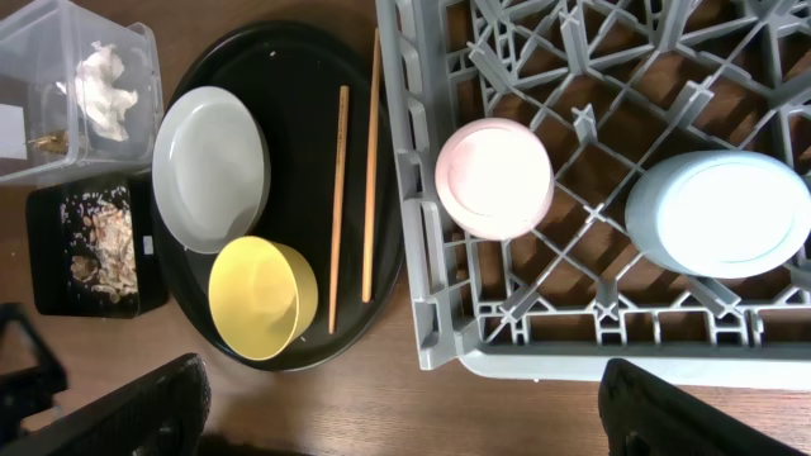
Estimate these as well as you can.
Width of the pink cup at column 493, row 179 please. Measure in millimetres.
Around 57 millimetres
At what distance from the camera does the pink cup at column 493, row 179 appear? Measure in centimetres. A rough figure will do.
Around 21 centimetres
